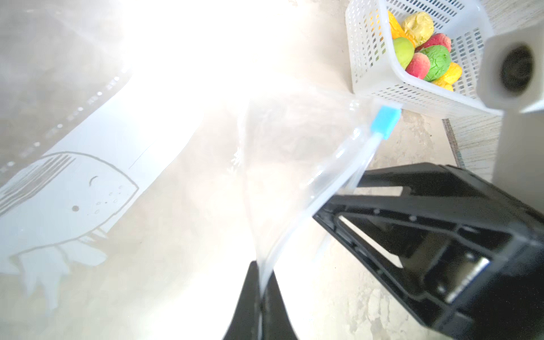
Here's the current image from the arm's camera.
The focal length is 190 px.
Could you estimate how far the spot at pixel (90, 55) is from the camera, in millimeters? 229
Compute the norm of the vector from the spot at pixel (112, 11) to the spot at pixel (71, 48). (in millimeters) 70
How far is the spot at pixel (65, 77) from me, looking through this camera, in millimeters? 216
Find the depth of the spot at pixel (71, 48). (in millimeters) 224
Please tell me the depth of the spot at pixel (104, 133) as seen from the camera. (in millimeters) 217
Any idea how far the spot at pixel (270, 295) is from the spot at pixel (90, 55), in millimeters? 312
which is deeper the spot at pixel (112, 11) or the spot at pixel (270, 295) spot at pixel (112, 11)
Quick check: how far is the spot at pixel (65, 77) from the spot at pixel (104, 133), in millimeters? 73
